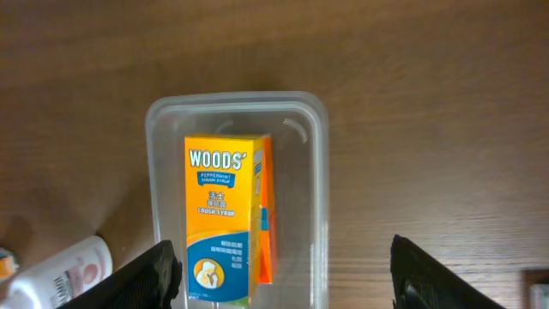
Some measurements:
Q1. Determine which of the orange box at (269, 252) and the bottle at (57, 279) is closer to the gripper's fingertips and name it.
A1. orange box

Q2. Getting the container at (208, 111) to the bottle means moving it which way on screen, right or left?
A2. left

Q3. If the gripper moves 23 cm forward, will its fingertips overshoot the container at (208, 111)?
A3. Yes

Q4. Which way in the image should the gripper move, vertically, to back off from the container at (208, 111)? Reply with up or down.
A4. down

